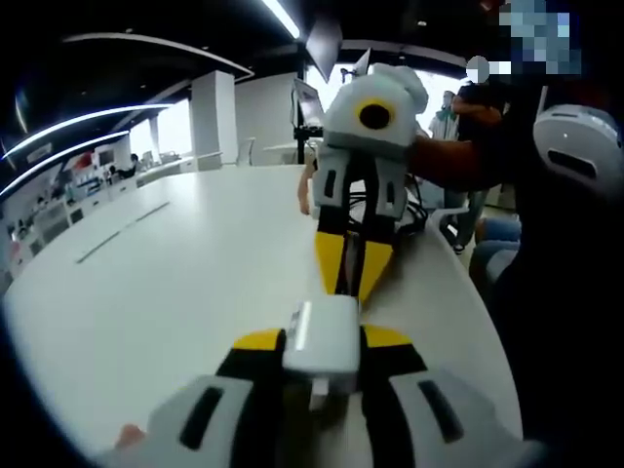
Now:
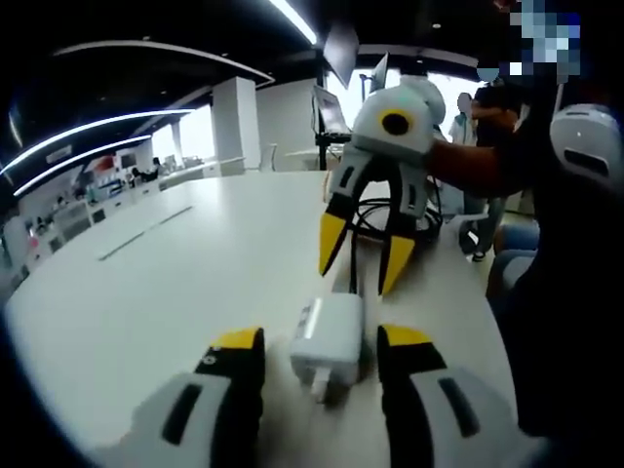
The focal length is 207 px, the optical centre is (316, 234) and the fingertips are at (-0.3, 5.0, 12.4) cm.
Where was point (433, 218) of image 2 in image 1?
[417, 212]
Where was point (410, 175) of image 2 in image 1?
[389, 170]
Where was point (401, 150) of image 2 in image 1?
[381, 145]
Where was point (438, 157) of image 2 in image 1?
[419, 152]
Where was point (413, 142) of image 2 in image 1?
[394, 136]
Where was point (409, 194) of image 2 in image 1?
[386, 192]
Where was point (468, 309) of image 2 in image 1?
[457, 305]
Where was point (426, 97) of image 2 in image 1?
[406, 85]
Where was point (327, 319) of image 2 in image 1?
[319, 326]
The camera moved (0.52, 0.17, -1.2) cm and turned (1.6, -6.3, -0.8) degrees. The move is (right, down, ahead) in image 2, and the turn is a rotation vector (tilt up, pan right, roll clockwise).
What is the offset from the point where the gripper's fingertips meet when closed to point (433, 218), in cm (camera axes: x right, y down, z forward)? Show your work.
Same point in image 1: (417, 212)
Lens distortion: too large to triangulate
Depth by eye ≈ 28.2 cm
Right of the camera ≈ 18.0 cm
Down from the camera ≈ -2.3 cm
From the fingertips = (right, down, depth) - fingertips = (18.0, -2.3, 28.2) - (-0.3, 5.0, 12.4) = (18.3, -7.3, 15.8) cm
If I closed now, would that point be between the fingertips? no
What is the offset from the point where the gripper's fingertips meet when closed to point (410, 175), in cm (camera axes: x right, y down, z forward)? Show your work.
Same point in image 1: (389, 170)
Lens distortion: too large to triangulate
Depth by eye ≈ 17.7 cm
Right of the camera ≈ 9.0 cm
Down from the camera ≈ -5.6 cm
From the fingertips = (right, down, depth) - fingertips = (9.0, -5.6, 17.7) - (-0.3, 5.0, 12.4) = (9.3, -10.6, 5.3) cm
If I closed now, would that point be between the fingertips? no
